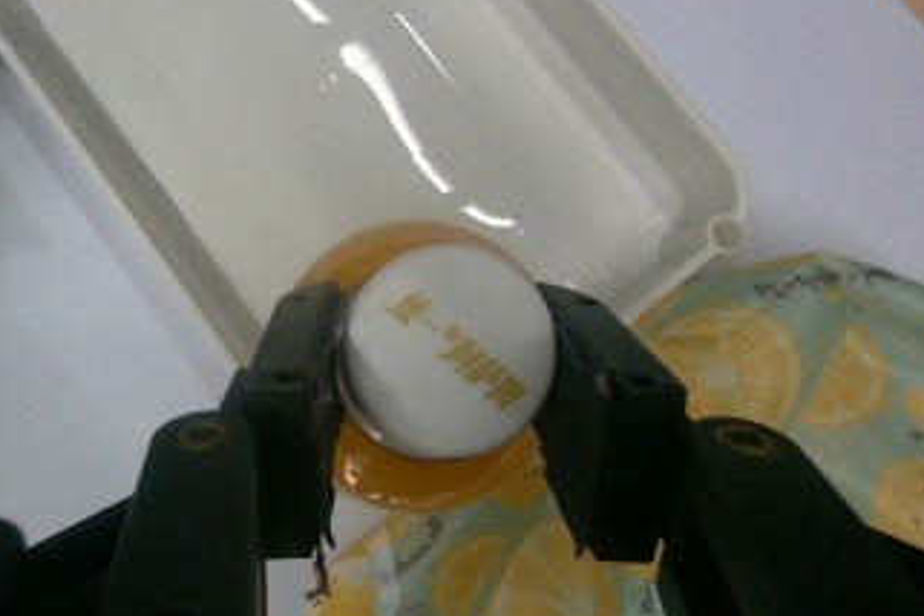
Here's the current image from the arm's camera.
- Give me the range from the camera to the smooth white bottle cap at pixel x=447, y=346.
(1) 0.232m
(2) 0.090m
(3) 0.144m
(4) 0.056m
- (2)
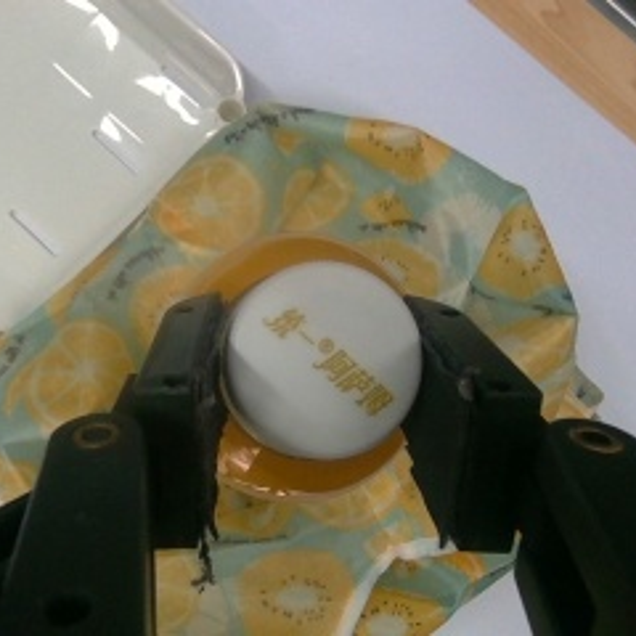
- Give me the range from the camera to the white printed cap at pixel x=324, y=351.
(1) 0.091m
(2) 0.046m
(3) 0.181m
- (1)
